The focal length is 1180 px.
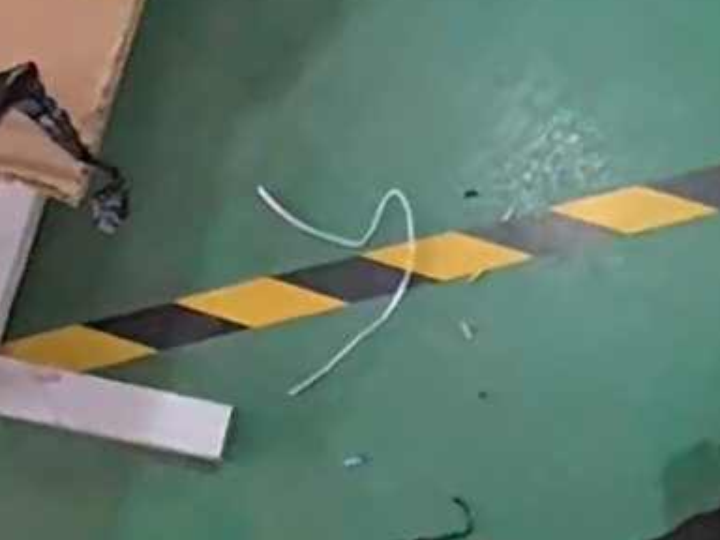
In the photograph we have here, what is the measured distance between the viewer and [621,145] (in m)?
1.068

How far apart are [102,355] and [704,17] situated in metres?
0.609

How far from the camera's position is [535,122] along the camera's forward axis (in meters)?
1.059

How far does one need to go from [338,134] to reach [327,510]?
0.331 metres

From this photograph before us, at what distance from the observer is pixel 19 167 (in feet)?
1.432

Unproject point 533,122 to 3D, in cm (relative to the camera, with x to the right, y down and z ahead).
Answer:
(15.5, -13.2, 105.9)

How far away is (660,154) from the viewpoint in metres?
1.071

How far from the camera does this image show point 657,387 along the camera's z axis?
102.9cm

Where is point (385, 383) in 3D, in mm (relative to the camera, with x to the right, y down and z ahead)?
(22, 97, 1020)

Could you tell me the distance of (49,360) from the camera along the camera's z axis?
1024 millimetres

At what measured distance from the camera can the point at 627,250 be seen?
3.451ft

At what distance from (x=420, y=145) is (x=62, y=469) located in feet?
1.371

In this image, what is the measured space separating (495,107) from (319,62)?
164 mm

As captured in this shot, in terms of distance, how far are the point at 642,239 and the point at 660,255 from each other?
0.022 m

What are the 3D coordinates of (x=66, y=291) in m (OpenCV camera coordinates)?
(-0.260, 0.019, 1.053)

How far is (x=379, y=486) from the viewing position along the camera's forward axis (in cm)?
100.4

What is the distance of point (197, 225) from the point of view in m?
1.057

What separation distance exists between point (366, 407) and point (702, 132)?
1.297 feet
